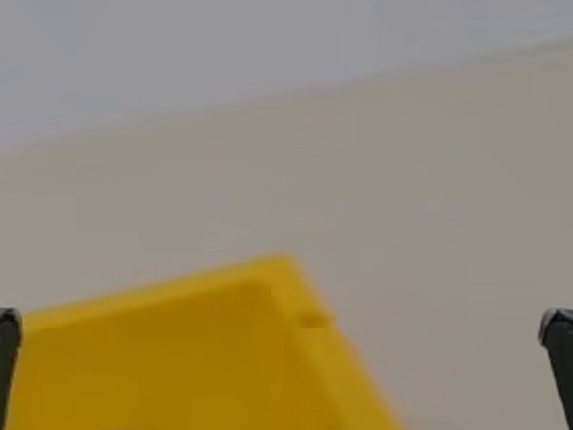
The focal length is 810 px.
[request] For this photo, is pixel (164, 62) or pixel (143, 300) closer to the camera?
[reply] It's pixel (143, 300).
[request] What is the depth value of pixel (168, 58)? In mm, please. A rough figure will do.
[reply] It's roughly 474 mm from the lens.
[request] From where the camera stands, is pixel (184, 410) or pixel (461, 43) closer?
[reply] Closer: pixel (184, 410)
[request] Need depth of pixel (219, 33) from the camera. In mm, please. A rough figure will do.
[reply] Roughly 478 mm.
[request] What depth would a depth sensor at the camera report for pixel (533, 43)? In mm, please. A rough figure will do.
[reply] It's 541 mm away.
